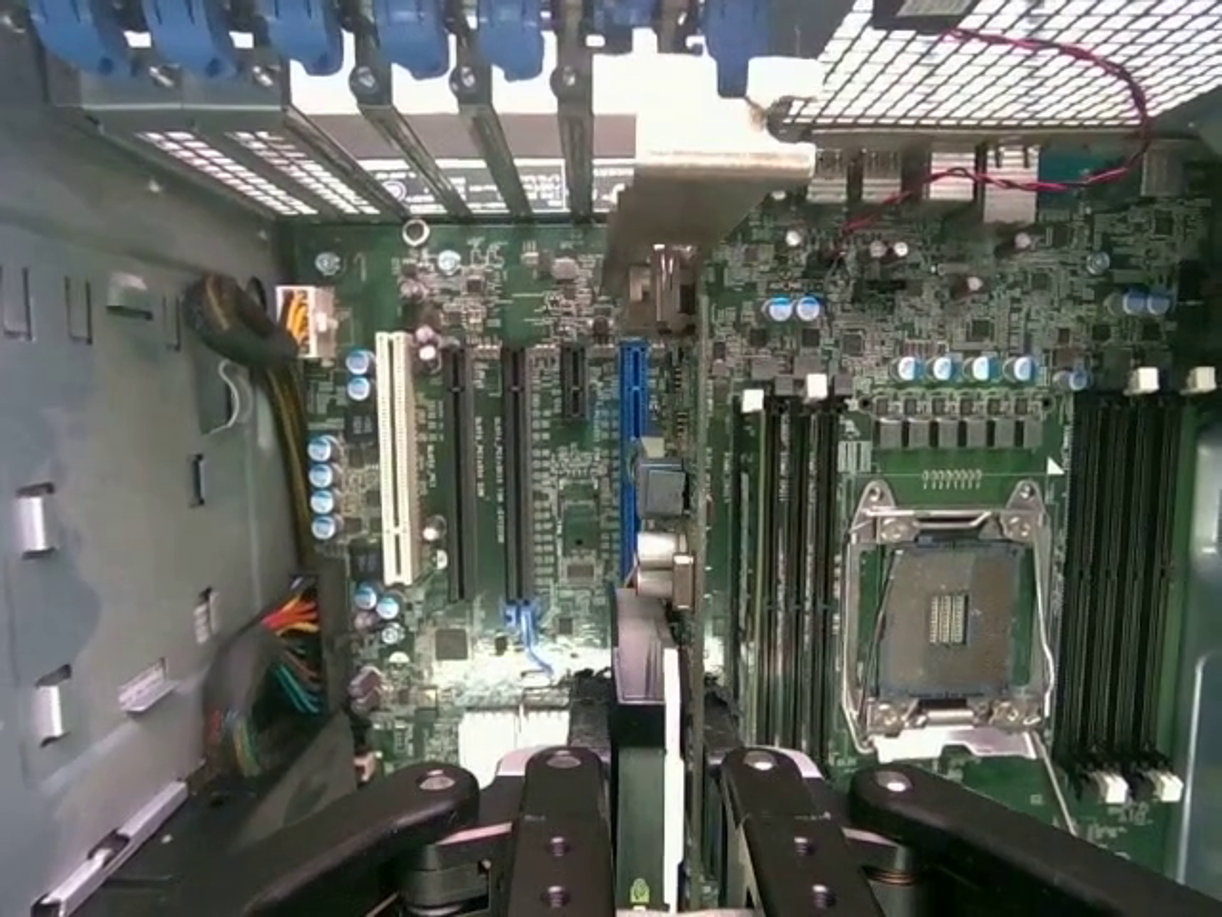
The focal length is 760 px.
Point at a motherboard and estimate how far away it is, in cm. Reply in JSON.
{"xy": [913, 421], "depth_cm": 26.1}
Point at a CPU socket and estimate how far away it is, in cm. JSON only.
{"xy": [944, 639], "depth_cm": 27.6}
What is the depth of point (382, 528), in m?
0.26
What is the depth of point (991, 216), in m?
0.23
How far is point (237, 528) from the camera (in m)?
0.23
